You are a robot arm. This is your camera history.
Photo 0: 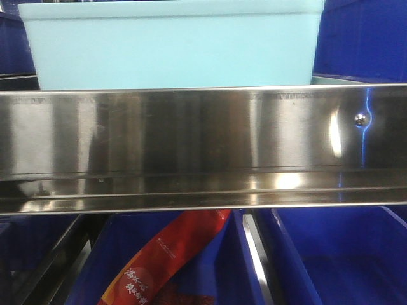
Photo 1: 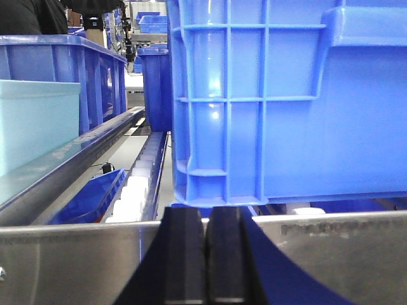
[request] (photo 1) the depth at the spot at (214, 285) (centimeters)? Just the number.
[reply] 7.4
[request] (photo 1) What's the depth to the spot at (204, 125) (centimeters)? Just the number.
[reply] 24.4
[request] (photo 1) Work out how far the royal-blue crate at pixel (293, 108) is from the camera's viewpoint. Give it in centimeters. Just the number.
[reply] 24.4
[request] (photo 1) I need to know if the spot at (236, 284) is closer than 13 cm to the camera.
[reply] Yes
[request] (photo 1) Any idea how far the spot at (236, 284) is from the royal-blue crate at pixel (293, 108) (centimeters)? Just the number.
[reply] 19.0
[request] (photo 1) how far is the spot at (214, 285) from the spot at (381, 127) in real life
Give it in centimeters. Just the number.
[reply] 23.5
